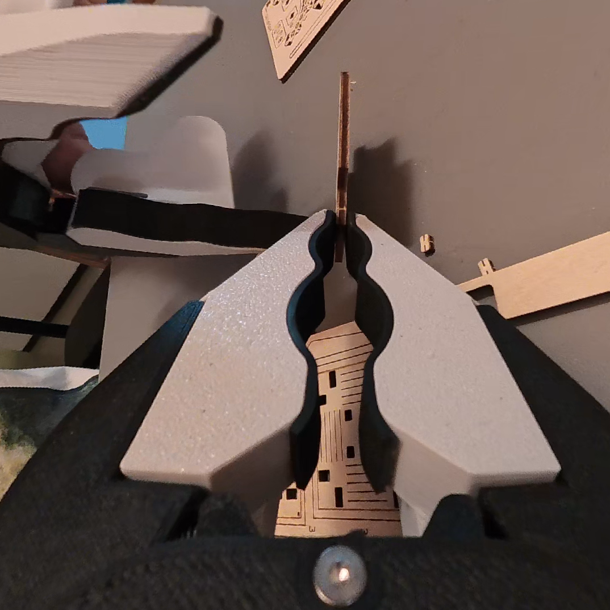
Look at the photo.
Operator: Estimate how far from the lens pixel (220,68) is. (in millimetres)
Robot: 339 millimetres
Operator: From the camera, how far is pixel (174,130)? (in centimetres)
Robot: 19.1 centimetres
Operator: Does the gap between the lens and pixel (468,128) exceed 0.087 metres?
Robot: yes
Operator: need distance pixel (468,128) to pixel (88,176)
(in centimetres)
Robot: 14.5 centimetres
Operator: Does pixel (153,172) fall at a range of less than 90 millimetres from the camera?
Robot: no
